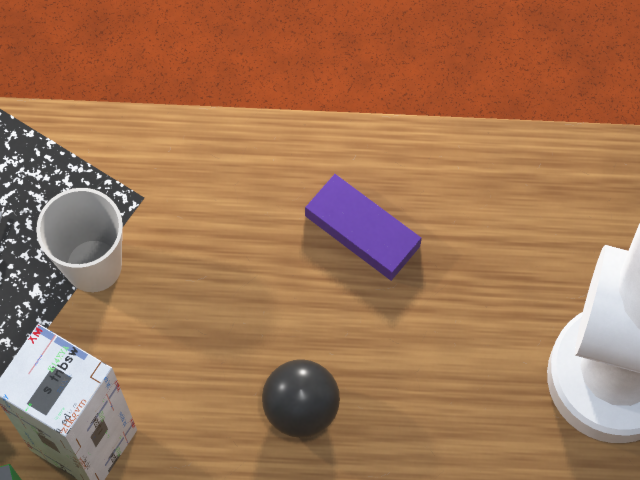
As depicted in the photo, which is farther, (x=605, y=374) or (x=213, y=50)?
(x=213, y=50)

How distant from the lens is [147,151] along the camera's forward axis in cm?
153.2

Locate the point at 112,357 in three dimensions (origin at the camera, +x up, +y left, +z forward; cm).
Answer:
(-10.4, 18.3, 146.0)

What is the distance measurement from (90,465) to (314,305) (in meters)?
0.26

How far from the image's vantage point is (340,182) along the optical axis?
149.7 centimetres

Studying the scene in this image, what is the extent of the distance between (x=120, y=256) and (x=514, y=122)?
0.39 meters

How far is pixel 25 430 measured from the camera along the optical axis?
1.33m

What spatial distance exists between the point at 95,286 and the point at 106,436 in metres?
0.17

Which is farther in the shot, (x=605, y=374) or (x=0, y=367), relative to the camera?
(x=0, y=367)

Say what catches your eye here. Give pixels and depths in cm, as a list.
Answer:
- block (363,227): 148.1 cm
- ball (300,398): 137.9 cm

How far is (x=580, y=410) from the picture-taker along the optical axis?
1.41 metres

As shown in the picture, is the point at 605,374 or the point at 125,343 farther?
the point at 125,343

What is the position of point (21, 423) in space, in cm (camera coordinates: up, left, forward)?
(-14.6, 23.7, 131.3)

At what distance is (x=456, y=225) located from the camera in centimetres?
150.6

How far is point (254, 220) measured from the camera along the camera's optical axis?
1.51 m

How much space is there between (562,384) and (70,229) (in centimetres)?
45.2

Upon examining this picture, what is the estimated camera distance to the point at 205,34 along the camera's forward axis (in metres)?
2.60

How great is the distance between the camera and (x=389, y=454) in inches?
56.27
